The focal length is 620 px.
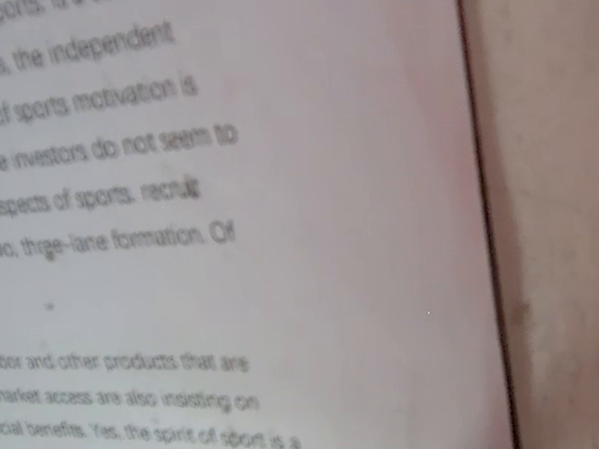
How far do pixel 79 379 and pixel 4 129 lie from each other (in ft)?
0.133

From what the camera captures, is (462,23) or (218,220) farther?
(218,220)

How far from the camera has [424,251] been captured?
0.082 meters

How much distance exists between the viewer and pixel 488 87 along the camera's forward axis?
0.236ft

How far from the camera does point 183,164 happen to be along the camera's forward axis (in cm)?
9.8

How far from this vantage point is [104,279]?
113 millimetres

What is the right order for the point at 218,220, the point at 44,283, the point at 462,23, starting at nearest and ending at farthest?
1. the point at 462,23
2. the point at 218,220
3. the point at 44,283

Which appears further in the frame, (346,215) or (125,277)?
(125,277)

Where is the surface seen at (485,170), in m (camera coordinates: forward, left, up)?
(0.075, -0.023, 0.006)

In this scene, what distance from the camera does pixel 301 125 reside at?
3.39 inches

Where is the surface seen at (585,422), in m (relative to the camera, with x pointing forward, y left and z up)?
(0.076, -0.038, -0.025)

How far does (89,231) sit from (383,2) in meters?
0.060

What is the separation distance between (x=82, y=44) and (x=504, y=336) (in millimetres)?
70

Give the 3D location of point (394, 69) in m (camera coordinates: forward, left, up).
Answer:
(0.077, -0.012, 0.018)

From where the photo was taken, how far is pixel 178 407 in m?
0.114

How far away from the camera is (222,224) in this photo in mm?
97

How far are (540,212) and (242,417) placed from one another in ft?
0.197

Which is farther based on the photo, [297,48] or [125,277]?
[125,277]

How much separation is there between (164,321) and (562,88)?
0.235 feet

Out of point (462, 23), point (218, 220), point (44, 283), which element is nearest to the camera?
point (462, 23)

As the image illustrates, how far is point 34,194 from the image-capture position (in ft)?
0.376

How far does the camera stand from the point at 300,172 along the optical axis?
8.8 centimetres

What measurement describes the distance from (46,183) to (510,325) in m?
0.075
